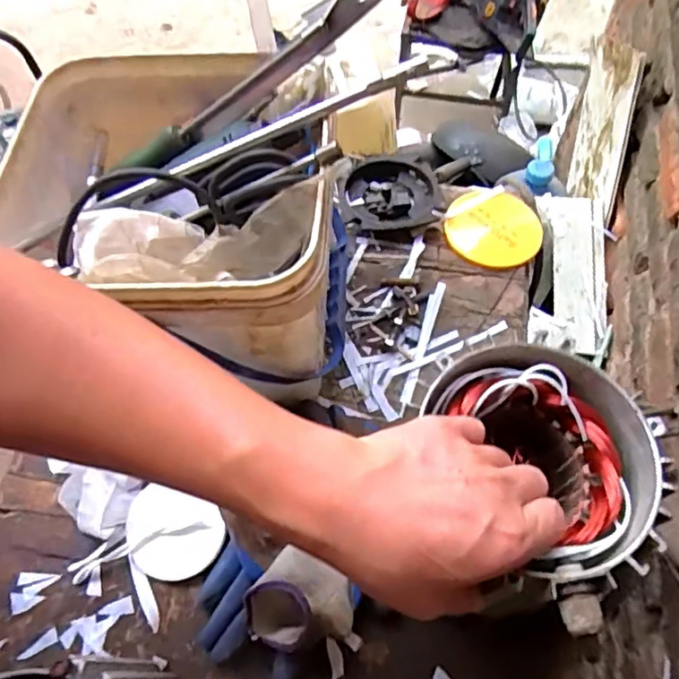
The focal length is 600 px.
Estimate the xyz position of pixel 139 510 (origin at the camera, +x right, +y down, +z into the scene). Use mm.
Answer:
(-152, 129, 453)

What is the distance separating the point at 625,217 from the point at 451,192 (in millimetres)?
426

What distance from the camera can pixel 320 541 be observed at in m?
0.25

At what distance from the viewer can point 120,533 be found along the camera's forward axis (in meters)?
0.46

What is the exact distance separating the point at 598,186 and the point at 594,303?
0.20 meters

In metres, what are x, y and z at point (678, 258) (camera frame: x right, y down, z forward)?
(0.399, -0.095, 0.703)

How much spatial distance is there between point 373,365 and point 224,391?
0.27 metres

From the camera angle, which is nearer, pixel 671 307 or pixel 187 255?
pixel 187 255

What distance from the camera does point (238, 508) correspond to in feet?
0.81

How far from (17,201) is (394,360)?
1.011 ft

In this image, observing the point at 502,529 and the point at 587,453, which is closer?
the point at 502,529

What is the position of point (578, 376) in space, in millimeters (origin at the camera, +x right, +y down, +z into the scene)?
(136, 21, 339)

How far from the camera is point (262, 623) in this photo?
40.4 centimetres

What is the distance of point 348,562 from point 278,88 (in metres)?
0.30

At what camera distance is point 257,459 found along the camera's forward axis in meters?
0.24

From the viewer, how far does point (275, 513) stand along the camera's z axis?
24.5 centimetres

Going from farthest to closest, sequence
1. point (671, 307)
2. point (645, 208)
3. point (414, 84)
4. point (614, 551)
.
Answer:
point (414, 84)
point (645, 208)
point (671, 307)
point (614, 551)

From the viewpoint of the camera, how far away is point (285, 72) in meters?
0.38

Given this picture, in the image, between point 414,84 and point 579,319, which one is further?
point 414,84

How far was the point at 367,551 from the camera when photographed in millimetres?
251

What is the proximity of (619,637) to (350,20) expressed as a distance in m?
0.76

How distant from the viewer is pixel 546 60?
176.7cm

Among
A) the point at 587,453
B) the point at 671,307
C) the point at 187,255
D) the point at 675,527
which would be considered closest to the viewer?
the point at 587,453
